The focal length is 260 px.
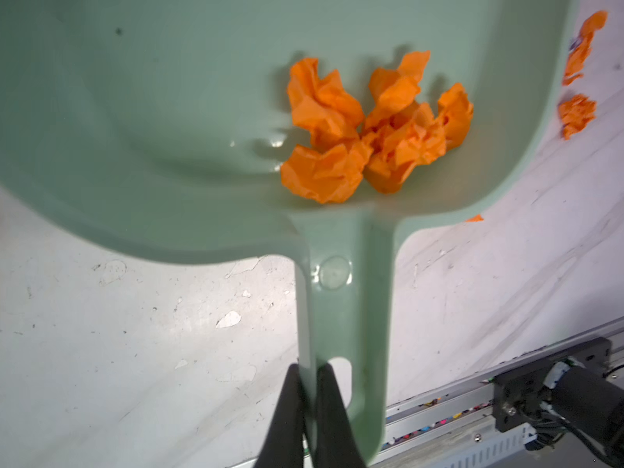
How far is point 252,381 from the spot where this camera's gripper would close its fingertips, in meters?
0.150

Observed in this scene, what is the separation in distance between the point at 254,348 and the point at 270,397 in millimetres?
47

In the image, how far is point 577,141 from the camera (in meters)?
0.286

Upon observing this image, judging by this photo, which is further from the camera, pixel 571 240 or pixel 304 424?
pixel 571 240

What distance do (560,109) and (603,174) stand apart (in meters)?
0.112

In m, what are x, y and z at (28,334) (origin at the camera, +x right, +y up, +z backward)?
(-0.181, -0.060, -0.169)

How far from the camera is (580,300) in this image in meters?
0.338

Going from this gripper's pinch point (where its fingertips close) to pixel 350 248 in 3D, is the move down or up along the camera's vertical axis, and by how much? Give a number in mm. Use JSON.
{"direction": "up", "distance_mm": 46}

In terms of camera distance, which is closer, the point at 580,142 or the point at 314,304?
the point at 314,304

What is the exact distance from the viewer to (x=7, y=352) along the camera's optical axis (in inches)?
6.58

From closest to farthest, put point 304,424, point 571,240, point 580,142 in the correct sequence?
point 304,424
point 580,142
point 571,240

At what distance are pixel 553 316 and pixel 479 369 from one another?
0.389 feet

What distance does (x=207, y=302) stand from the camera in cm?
19.8

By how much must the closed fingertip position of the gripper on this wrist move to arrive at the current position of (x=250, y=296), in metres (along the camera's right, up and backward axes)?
(-0.047, 0.004, -0.113)

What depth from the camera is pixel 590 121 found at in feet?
0.943

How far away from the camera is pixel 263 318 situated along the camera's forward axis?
8.41 inches

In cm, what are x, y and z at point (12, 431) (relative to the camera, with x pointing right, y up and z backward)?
(-19.9, -12.3, -17.6)

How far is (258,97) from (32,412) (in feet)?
0.810

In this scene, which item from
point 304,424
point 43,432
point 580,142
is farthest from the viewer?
point 580,142

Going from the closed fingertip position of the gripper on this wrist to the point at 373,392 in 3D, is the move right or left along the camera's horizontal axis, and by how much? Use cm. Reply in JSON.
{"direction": "right", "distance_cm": 2.1}

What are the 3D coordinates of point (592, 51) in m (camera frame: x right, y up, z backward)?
(0.288, 0.175, -0.270)

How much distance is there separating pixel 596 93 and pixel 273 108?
0.385 metres

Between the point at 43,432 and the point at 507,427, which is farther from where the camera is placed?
the point at 507,427

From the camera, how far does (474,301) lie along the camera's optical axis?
281mm

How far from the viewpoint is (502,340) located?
1.005 feet

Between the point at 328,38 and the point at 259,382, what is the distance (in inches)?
9.01

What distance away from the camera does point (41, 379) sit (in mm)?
175
